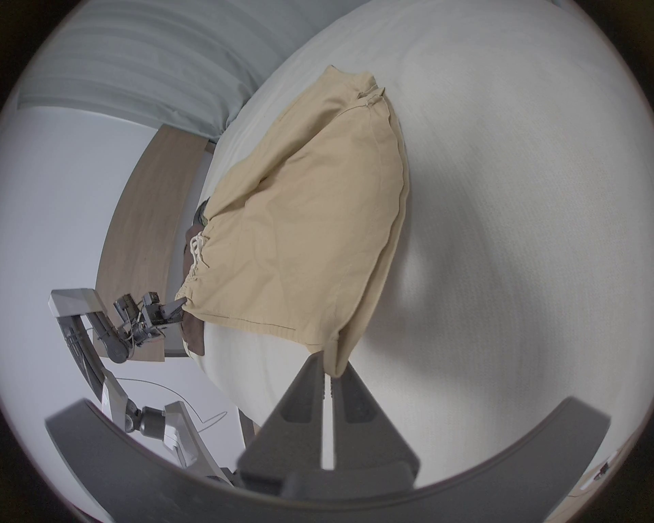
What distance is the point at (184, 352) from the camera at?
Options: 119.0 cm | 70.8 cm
70.8 cm
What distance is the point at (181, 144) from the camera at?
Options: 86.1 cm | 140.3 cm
86.1 cm
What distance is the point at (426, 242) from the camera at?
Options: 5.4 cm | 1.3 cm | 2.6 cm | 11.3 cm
11.3 cm
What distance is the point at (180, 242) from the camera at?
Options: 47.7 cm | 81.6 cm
81.6 cm
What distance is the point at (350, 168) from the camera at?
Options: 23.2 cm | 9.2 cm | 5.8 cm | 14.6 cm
14.6 cm
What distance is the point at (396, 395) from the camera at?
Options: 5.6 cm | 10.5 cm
10.5 cm
